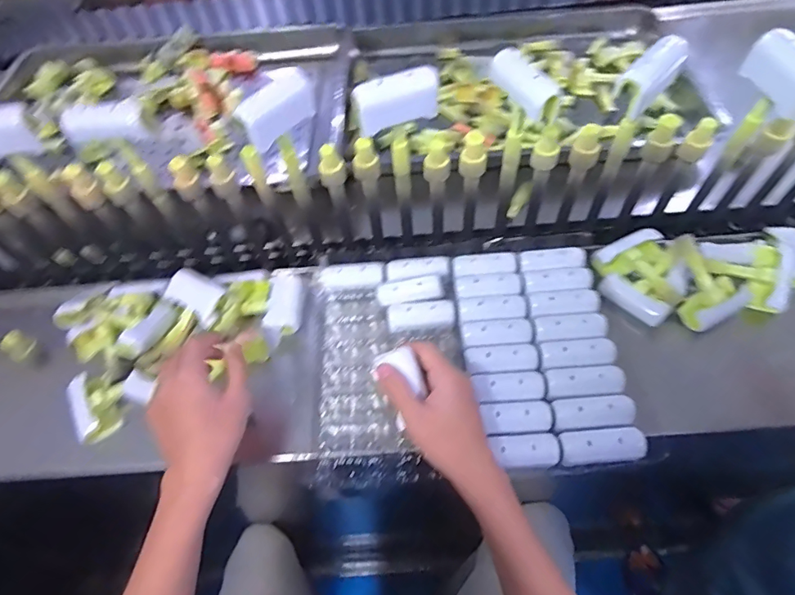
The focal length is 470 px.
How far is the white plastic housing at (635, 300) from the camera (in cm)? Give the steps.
Endpoints: (599, 281), (665, 318)
Actual span ~ 9.0 cm
Apparent span = sqrt((665 - 599)**2 + (318 - 281)**2) = 76 px
Depth = focal length * actual span / apparent span = 470 * 9.0 / 76 = 55.7 cm
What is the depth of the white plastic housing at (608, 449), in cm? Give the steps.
Endpoints: (561, 450), (647, 442)
Actual span ~ 8.2 cm
Apparent span = sqrt((647 - 561)**2 + (450 - 442)**2) = 86 px
Depth = focal length * actual span / apparent span = 470 * 8.2 / 86 = 44.8 cm
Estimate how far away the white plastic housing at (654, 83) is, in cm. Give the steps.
Endpoints: (688, 49), (625, 114)
Actual span ~ 8.1 cm
Apparent span = sqrt((688 - 625)**2 + (114 - 49)**2) = 91 px
Depth = focal length * actual span / apparent span = 470 * 8.1 / 91 = 41.8 cm
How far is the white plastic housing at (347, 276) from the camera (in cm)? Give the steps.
Endpoints: (318, 279), (383, 274)
Actual span ~ 8.0 cm
Apparent span = sqrt((383 - 318)**2 + (279 - 274)**2) = 65 px
Depth = focal length * actual span / apparent span = 470 * 8.0 / 65 = 57.8 cm
